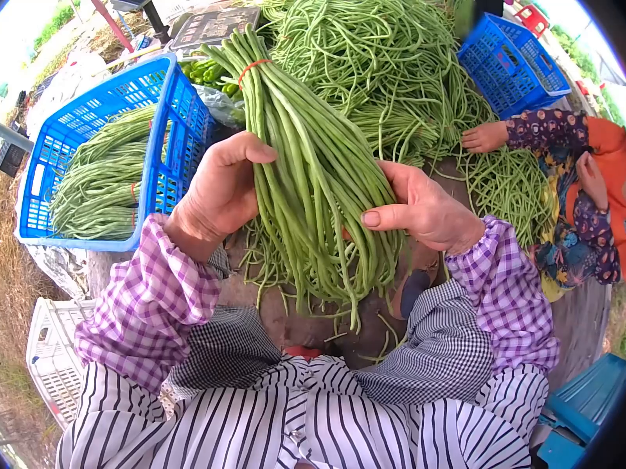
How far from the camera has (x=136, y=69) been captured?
0.32m

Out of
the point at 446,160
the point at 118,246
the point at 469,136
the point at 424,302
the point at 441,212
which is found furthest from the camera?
the point at 446,160

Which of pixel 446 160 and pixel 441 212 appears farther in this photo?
pixel 446 160

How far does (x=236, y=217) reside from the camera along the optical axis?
8.19 inches

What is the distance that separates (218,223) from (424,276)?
503 millimetres

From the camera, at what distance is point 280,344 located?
2.003 ft

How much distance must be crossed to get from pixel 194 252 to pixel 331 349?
53.5 centimetres

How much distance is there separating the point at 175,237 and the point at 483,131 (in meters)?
0.76

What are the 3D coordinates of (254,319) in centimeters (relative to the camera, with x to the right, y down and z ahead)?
(-9.5, 14.1, 37.3)

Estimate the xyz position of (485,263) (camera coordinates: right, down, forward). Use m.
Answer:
(0.161, 0.027, 0.180)

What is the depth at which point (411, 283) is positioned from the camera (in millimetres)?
560

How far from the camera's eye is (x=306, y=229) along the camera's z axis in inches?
9.10

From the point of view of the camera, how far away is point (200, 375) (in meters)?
0.27

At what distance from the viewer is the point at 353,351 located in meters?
0.61

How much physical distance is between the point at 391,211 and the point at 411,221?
2.0 centimetres

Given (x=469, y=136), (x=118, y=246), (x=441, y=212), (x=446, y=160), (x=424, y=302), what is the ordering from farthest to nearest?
1. (x=446, y=160)
2. (x=469, y=136)
3. (x=424, y=302)
4. (x=118, y=246)
5. (x=441, y=212)

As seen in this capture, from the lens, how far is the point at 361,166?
202 millimetres

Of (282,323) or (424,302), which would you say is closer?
(424,302)

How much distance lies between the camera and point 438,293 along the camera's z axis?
1.179ft

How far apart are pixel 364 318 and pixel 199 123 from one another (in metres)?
0.68

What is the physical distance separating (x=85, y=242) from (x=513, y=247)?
61.7cm

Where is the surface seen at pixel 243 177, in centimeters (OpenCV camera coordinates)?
(-6.4, -5.3, 21.2)

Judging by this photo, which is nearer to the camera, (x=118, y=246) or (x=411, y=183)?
(x=411, y=183)
